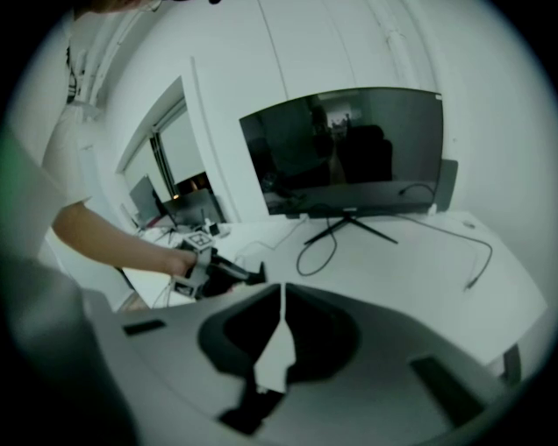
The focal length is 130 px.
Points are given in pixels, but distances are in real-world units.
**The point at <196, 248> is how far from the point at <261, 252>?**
25.5 centimeters

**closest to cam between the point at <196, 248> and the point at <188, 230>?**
the point at <196, 248>

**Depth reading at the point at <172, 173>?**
107.0 centimeters

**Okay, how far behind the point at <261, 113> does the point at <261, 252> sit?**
18.1 centimeters

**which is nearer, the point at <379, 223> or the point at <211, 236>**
the point at <379, 223>

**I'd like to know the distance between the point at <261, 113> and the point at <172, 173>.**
127.0 centimeters

